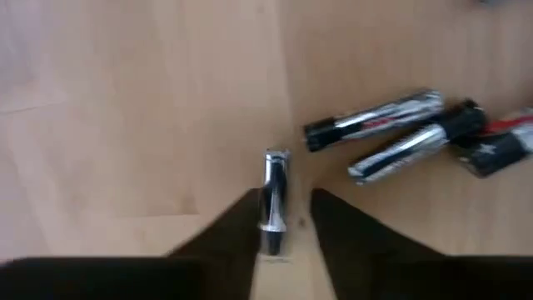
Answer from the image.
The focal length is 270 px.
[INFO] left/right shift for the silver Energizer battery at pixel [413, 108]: right by 3.1 cm
